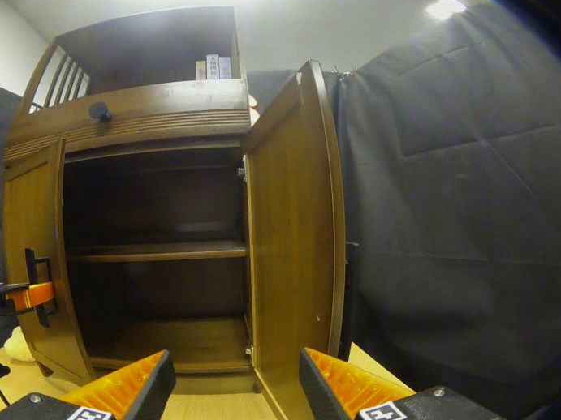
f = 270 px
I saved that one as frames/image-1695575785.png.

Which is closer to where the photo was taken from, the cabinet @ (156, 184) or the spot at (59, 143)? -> the spot at (59, 143)
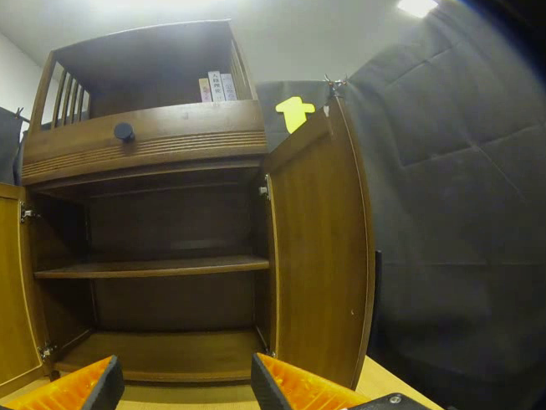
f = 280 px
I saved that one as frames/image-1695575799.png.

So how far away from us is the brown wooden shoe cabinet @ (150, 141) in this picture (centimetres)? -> 48.7 cm
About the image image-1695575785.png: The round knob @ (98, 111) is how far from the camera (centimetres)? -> 35.8 cm
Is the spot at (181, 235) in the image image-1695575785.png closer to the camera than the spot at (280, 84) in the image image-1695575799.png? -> yep
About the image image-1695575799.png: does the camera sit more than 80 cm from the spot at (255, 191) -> nope
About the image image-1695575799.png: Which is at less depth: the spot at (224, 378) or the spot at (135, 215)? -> the spot at (224, 378)
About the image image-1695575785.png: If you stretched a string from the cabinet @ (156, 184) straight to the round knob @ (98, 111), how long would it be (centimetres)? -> 41.1 cm
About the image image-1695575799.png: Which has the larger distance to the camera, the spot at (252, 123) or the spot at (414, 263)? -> the spot at (414, 263)
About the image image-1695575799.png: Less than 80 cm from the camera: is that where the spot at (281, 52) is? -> nope
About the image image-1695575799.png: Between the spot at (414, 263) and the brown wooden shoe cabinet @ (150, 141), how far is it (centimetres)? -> 86.5 cm
